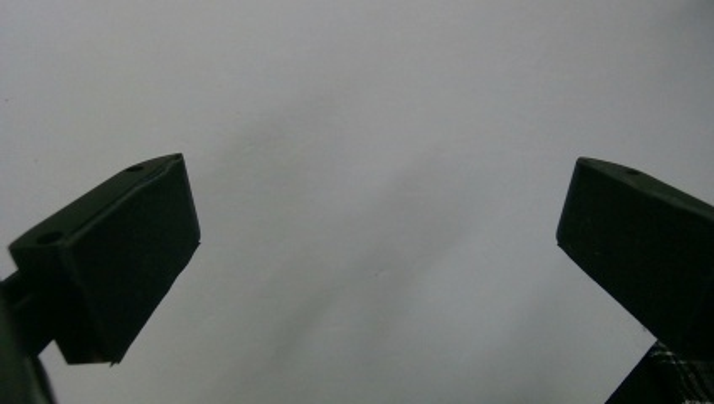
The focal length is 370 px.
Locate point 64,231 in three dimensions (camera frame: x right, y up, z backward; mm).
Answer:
(-46, -5, -57)

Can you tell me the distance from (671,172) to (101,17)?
13.80 inches

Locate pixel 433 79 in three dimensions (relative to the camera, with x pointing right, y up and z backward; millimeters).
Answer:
(45, 72, -215)

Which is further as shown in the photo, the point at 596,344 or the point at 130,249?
the point at 596,344

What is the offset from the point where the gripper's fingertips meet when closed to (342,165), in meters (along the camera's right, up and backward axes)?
(-0.012, 0.015, -0.086)

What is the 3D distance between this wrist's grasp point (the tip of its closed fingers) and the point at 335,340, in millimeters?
85

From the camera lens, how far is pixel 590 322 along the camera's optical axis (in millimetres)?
163

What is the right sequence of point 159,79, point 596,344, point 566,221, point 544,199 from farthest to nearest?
point 159,79, point 544,199, point 596,344, point 566,221

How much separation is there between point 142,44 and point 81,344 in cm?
22.5

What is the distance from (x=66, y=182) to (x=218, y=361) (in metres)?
0.126

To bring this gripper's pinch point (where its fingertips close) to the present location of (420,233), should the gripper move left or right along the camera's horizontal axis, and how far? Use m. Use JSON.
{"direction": "right", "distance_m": 0.026}

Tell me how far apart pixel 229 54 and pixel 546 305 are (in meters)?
0.222

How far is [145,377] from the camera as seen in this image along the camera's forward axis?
15.5 cm

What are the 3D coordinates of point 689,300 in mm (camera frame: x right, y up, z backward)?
(56, -17, -61)

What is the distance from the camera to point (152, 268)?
0.241 ft

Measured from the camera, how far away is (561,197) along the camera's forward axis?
0.611 ft

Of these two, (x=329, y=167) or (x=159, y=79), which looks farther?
(x=159, y=79)

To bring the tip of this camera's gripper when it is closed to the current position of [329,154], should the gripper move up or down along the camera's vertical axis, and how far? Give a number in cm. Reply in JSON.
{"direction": "up", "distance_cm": 2.1}

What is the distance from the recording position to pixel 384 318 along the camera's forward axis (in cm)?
16.4

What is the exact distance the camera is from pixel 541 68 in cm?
21.8

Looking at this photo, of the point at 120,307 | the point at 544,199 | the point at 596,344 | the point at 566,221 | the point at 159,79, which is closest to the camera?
the point at 120,307

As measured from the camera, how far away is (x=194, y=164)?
0.637ft

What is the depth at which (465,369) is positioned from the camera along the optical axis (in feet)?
0.511

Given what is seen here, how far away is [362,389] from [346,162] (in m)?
0.109

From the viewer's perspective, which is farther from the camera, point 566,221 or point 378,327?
point 378,327

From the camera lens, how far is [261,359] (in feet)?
0.517

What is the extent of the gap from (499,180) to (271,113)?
12.9 cm
